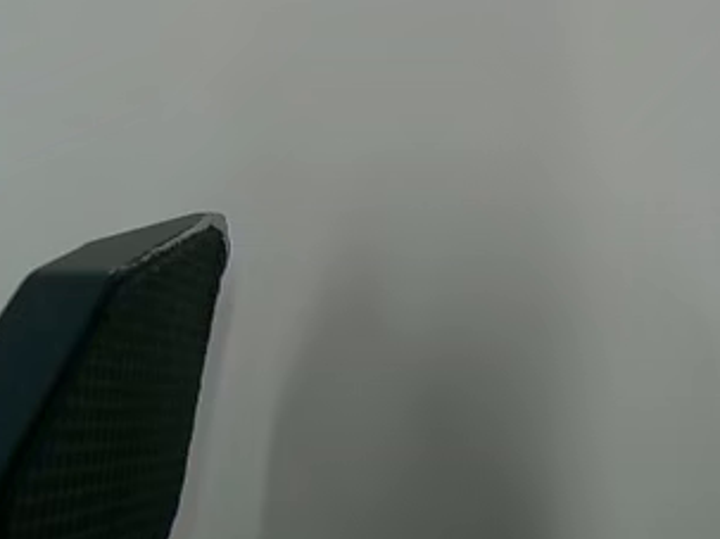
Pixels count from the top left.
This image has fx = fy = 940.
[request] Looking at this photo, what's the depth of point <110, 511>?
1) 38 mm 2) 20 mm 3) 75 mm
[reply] 3
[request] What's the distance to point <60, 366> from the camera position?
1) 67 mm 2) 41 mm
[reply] 1
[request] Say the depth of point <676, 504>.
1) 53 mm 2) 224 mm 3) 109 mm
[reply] 3
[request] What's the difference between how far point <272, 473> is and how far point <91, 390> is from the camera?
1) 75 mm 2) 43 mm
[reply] 2
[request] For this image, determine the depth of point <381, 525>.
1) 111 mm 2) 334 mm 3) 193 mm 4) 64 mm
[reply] 1
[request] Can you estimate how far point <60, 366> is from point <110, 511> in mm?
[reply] 14 mm
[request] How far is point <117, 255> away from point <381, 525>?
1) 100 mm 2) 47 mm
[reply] 2
